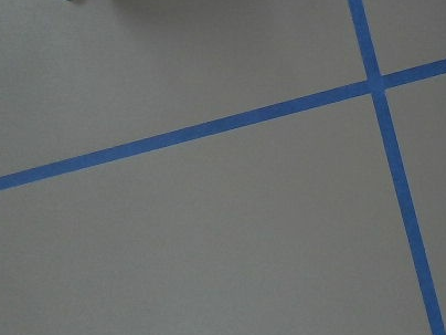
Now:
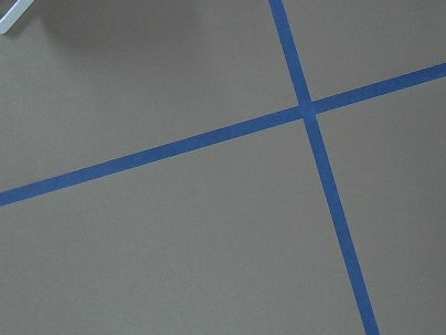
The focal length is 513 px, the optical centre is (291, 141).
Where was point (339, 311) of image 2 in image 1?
[401, 294]
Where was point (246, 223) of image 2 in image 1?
[308, 200]
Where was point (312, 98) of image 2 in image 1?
[382, 73]
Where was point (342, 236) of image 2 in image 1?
[408, 217]
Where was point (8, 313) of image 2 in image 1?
[70, 278]
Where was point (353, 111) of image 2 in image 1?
[425, 86]
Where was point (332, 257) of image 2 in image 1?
[397, 238]
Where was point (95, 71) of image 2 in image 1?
[159, 39]
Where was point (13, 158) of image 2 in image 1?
[78, 125]
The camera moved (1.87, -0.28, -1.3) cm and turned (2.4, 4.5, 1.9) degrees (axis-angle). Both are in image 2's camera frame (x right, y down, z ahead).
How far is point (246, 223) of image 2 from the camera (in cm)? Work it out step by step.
Same point in image 1: (308, 200)
Lens distortion: small
Without the rotation = (308, 200) rotated by (-2.4, -4.5, -1.9) degrees = (270, 222)
Parallax in x = 270 − 246 = 24 px
Pixels from centre = 270 − 291 = -21 px
Depth = (focal length × move right − pixels from centre × move ahead) / parallax = (513 × 1.87 − (-21) × (-1.3)) / 24 = (959.31 − 27.3) / 24 = 932.01 / 24 = 38.8 cm
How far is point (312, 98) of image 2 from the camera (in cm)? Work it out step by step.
Same point in image 1: (382, 73)
Lens distortion: small
Without the rotation = (382, 73) rotated by (-2.4, -4.5, -1.9) degrees = (339, 93)
Parallax in x = 339 − 312 = 27 px
Pixels from centre = 339 − 291 = 48 px
Depth = (focal length × move right − pixels from centre × move ahead) / parallax = (513 × 1.87 − 48 × (-1.3)) / 27 = (959.31 − (-62.4)) / 27 = 1021.71 / 27 = 37.8 cm
